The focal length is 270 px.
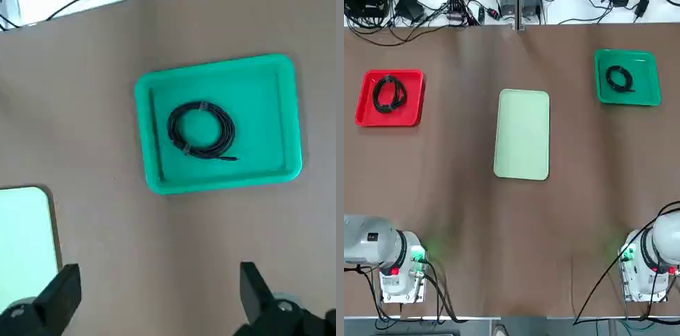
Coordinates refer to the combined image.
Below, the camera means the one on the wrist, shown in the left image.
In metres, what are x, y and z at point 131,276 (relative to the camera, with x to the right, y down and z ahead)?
(-0.089, 0.262, 0.656)

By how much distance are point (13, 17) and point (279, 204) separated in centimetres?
75.1

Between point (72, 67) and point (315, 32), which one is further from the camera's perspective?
point (72, 67)

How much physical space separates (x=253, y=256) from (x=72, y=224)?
435mm

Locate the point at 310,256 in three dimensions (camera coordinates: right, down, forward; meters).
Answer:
(0.320, 0.199, 0.594)

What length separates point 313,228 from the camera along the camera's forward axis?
1.928 feet

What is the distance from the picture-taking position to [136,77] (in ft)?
2.022

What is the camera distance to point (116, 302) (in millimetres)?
667

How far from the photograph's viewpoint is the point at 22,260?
2.248 ft

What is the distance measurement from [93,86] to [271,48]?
403 millimetres

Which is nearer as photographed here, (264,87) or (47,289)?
(47,289)

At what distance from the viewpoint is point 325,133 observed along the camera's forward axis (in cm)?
56.9

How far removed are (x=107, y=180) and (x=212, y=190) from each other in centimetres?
24.6

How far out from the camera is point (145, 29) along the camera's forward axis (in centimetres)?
60.5

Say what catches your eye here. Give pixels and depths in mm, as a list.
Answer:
- green tray [282,119]: 577 mm

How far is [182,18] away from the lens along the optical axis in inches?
23.29

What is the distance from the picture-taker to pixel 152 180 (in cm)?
60.5
